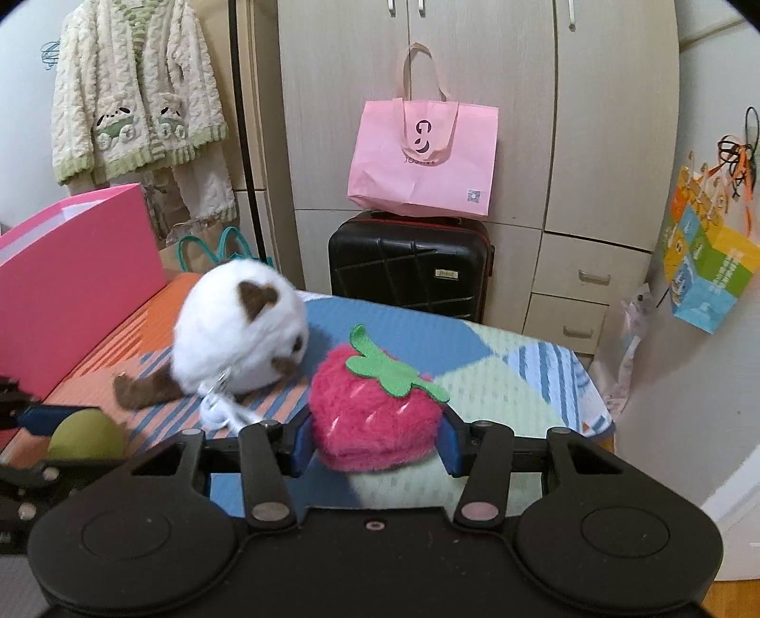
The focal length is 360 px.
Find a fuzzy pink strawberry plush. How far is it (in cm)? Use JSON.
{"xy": [375, 414], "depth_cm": 11.9}
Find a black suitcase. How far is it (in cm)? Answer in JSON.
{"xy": [411, 266], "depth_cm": 73.5}
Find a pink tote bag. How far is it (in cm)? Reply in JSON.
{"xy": [423, 157], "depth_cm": 69.2}
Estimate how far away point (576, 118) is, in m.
0.624
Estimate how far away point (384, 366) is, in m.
0.133
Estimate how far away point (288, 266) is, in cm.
118.9
